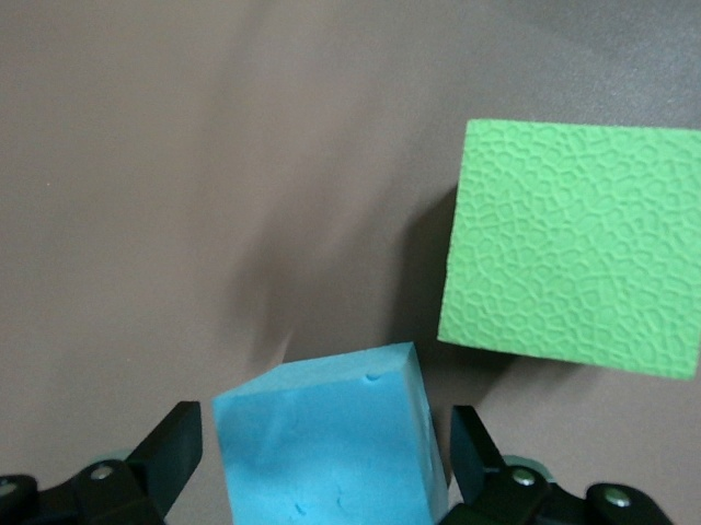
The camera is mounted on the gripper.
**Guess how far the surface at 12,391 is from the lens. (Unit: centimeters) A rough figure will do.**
21

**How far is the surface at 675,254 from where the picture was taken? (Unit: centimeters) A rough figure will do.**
10

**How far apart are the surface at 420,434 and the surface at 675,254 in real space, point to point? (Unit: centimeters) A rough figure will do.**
8

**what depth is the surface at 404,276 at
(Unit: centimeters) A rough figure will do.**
17

